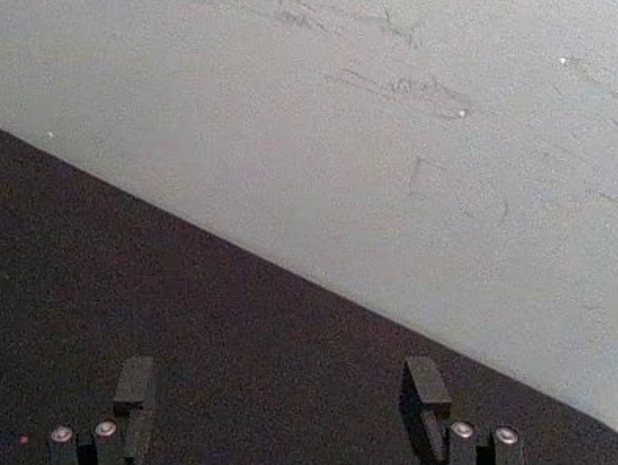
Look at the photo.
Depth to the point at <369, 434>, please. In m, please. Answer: 0.344 m.
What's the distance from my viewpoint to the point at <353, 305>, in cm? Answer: 43.2 cm.
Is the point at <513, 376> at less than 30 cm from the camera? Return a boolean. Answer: False
